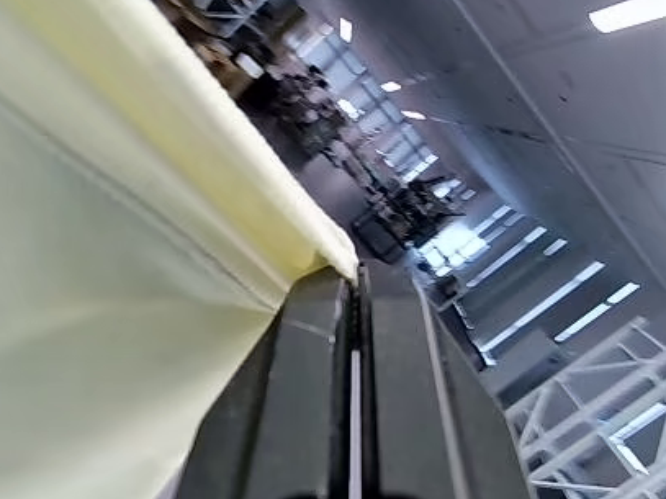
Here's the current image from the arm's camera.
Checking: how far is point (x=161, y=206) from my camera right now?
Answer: 8.8 centimetres
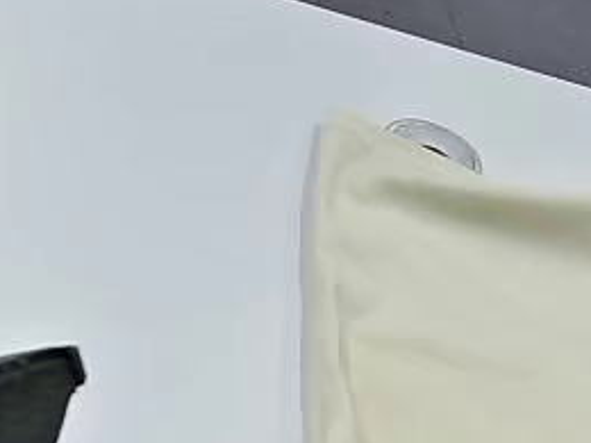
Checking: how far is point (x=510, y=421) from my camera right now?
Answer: 27.3 centimetres
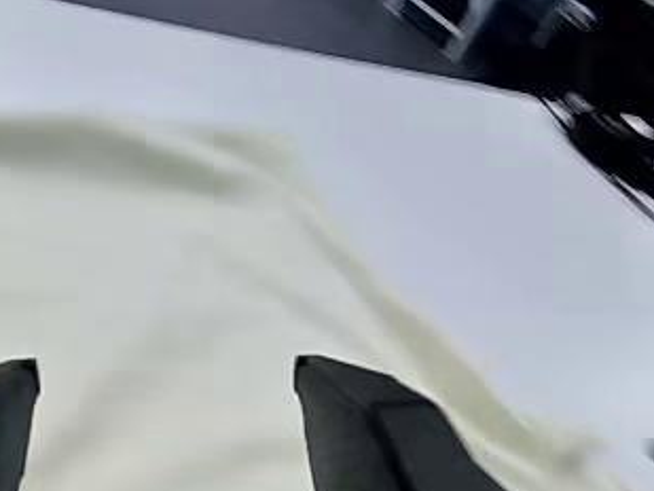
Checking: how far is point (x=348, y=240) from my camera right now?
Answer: 44.9 centimetres
